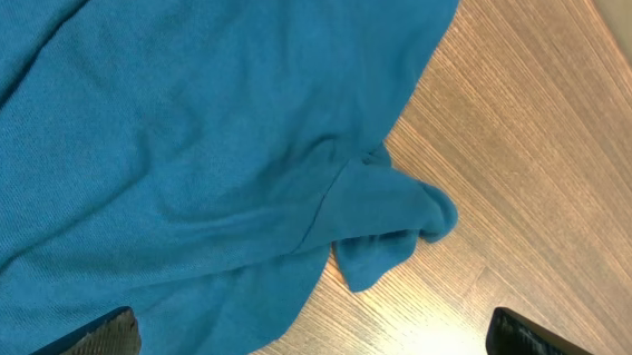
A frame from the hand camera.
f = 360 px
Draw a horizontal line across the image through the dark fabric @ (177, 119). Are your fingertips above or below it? below
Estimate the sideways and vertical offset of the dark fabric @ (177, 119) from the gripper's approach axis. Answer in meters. 0.079m left, 0.022m up
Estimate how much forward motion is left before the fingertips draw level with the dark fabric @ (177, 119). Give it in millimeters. 134mm
